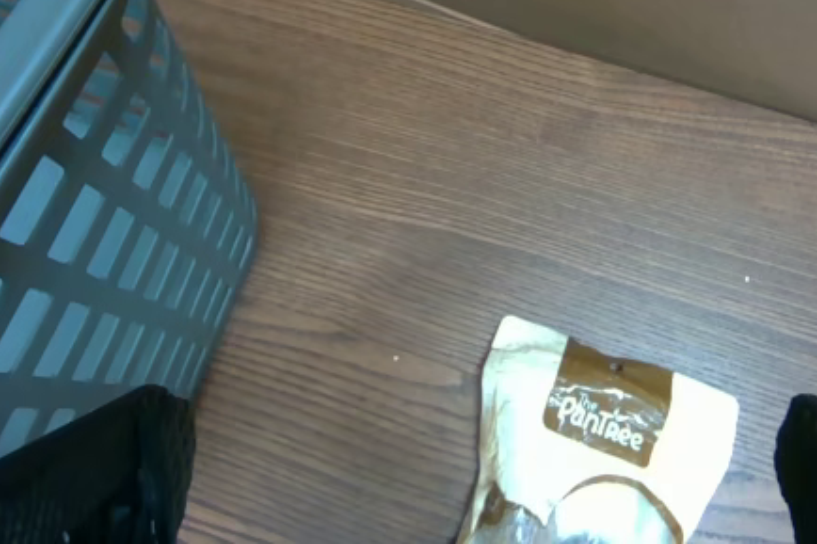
The TCP must translate sideways to align with the brown snack bag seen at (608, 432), by 7.6 centimetres right.
The left/right gap between the gripper fingers and the basket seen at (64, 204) measures 12.7 centimetres left.
The fingertips would draw level with the basket after a forward move of 9.7 centimetres.
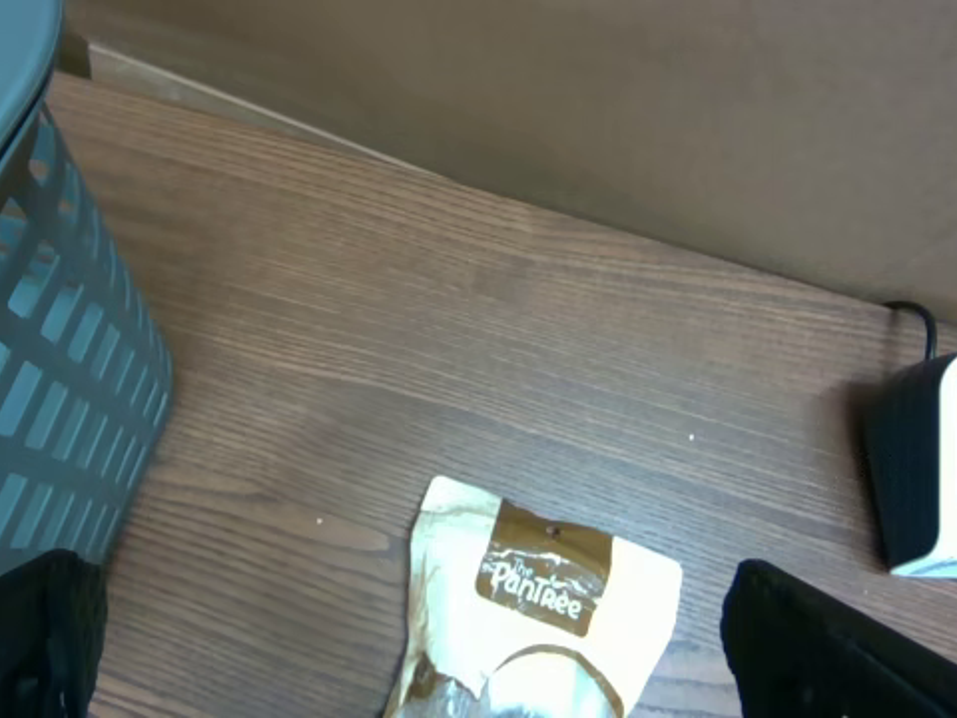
The TCP must translate sideways to align with the brown snack bag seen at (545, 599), by 7.6 centimetres right.
The fingertips would draw level with the brown snack bag after a forward move of 19.2 centimetres.
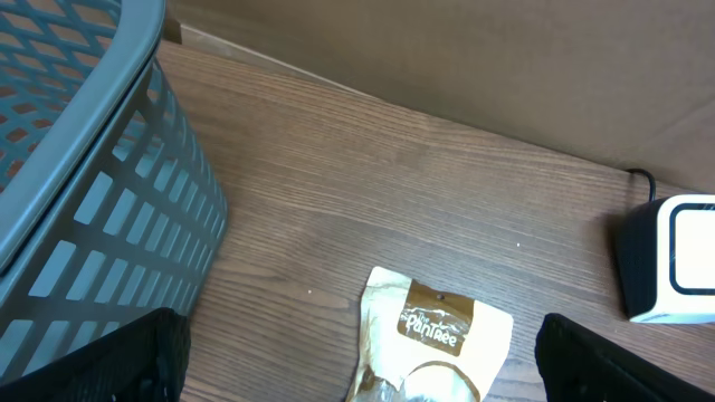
The TCP must translate sideways to align with the basket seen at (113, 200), by 12.6 centimetres left.
The fingertips would draw level with the brown snack bag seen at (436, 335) after a forward move of 19.2 centimetres.
